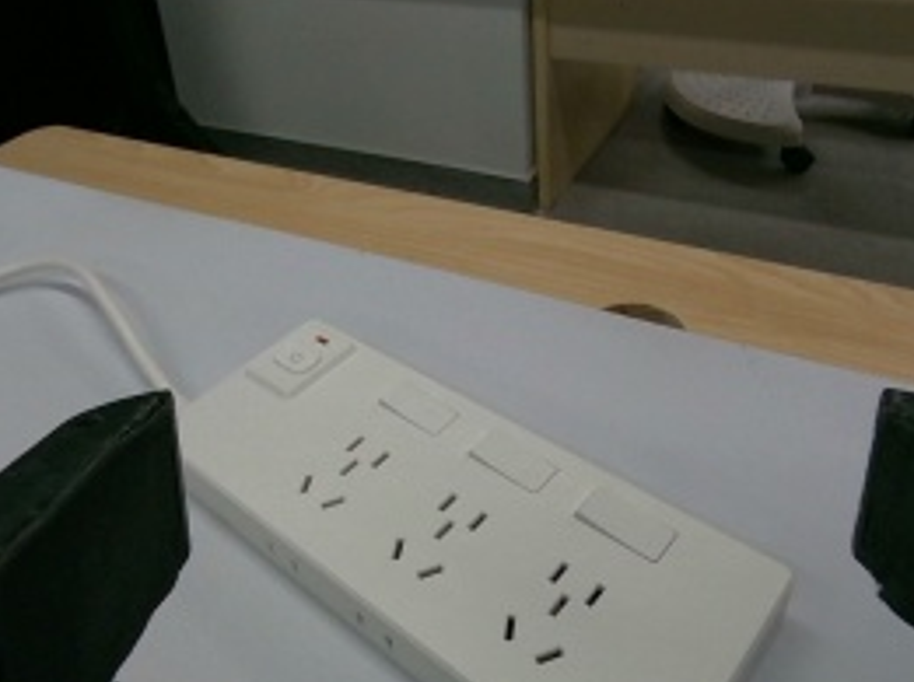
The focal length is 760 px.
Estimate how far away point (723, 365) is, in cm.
32.1
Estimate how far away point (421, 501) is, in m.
0.250
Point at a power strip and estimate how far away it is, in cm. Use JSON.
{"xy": [562, 603], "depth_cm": 21.9}
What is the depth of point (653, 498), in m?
0.243
